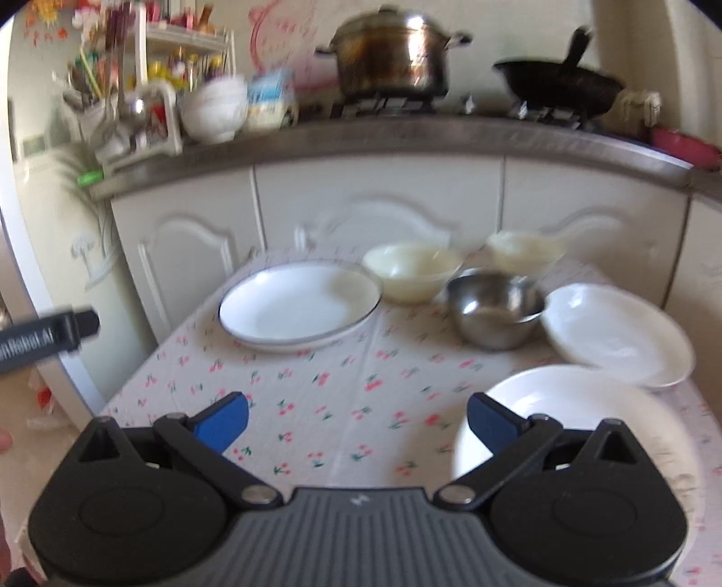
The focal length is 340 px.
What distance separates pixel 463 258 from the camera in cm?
44.9

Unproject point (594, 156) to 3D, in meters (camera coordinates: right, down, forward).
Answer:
(0.326, -0.224, 0.344)

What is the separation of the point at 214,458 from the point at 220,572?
3.4cm

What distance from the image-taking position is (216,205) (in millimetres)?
501

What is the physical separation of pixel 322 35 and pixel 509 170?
27.32 inches

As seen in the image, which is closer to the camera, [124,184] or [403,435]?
[403,435]

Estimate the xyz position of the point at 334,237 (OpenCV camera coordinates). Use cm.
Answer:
(-3.8, -12.1, 50.3)

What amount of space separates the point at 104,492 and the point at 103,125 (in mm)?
601

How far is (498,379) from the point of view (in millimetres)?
240

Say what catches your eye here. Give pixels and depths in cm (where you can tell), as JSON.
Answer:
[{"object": "dark-rimmed white plate", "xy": [299, 307], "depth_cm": 35.3}, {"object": "steel bowl", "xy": [496, 309]}, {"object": "cherry-print cloth", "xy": [342, 398], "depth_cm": 23.7}]

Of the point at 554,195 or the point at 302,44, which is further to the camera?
the point at 302,44

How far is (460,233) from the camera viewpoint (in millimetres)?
468

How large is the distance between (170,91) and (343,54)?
0.325 m

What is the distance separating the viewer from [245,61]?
726 millimetres

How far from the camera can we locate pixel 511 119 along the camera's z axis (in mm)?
359

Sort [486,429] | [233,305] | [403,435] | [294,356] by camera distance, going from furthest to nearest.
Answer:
[233,305], [294,356], [403,435], [486,429]

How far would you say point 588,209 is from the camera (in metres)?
0.404

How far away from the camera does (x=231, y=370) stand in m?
0.268
